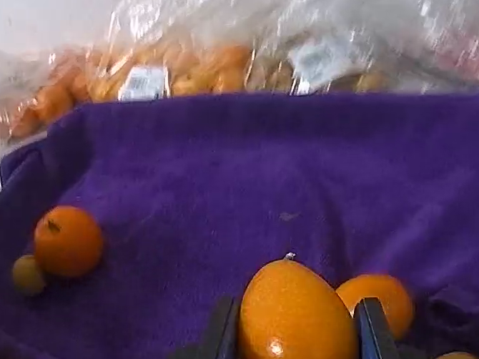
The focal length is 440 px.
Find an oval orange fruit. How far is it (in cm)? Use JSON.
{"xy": [369, 284], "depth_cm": 16.7}
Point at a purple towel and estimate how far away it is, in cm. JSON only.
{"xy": [430, 190], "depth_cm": 23.3}
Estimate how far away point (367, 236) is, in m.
0.22
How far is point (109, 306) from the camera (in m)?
0.21
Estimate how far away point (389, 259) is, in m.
0.20
